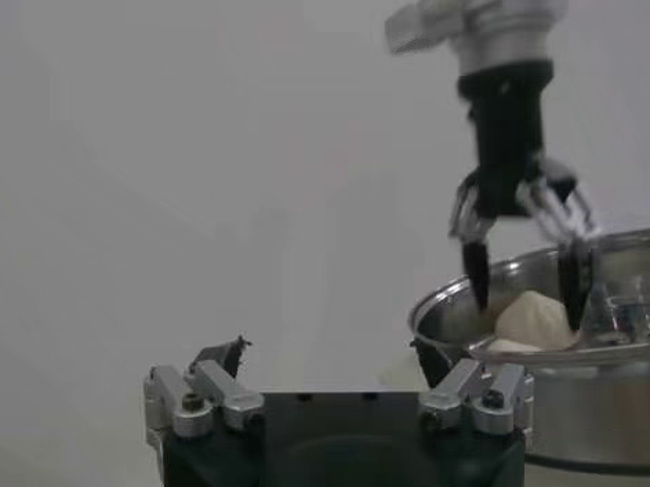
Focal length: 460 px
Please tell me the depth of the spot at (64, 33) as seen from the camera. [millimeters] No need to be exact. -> 571
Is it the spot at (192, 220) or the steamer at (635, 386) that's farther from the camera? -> spot at (192, 220)
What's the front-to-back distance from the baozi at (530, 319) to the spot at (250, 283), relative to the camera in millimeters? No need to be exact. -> 208
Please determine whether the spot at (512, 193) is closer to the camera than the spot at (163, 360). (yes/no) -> yes
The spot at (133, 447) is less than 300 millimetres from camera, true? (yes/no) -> no
